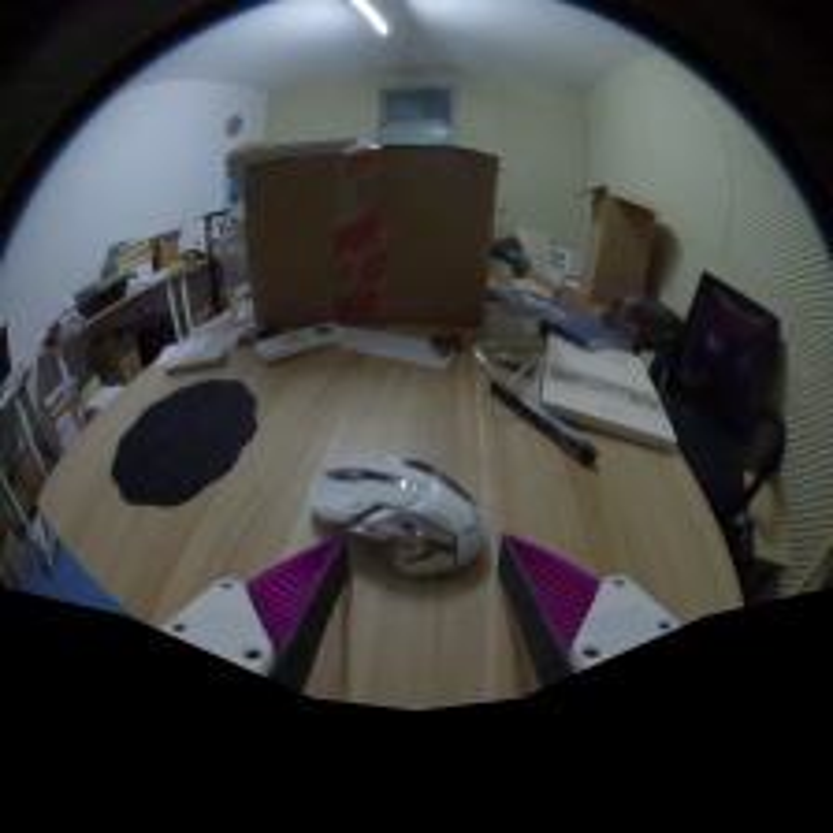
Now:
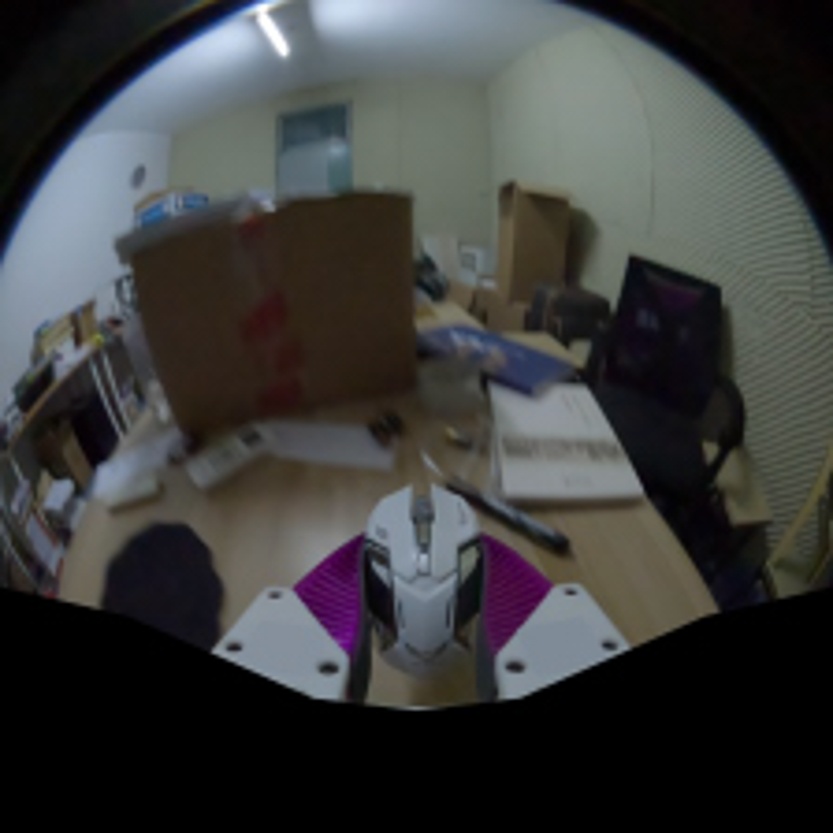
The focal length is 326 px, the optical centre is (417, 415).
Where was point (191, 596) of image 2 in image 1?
[221, 431]
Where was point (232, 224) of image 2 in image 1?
[342, 154]
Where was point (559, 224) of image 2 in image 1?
[644, 235]
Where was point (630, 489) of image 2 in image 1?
[662, 433]
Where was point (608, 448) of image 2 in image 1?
[648, 399]
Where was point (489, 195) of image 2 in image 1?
[582, 200]
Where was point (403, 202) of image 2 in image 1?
[490, 161]
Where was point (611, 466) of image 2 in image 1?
[648, 412]
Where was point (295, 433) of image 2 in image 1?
[364, 335]
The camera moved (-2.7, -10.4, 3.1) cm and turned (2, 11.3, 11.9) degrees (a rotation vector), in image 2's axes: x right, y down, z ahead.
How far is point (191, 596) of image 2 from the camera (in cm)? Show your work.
Match in image 1: (221, 431)
Lens distortion: too large to triangulate
Depth ≈ 21.8 cm
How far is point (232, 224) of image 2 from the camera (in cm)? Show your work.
Match in image 1: (342, 154)
Lens distortion: too large to triangulate
Depth ≈ 31.1 cm
